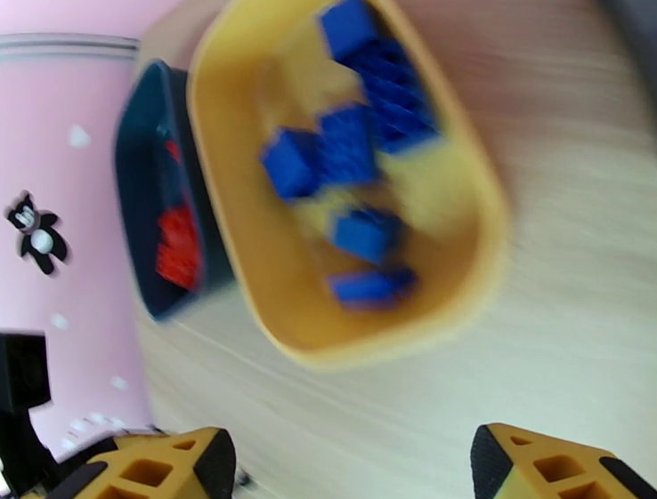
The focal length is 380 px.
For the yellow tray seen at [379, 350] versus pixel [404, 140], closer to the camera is the yellow tray seen at [379, 350].
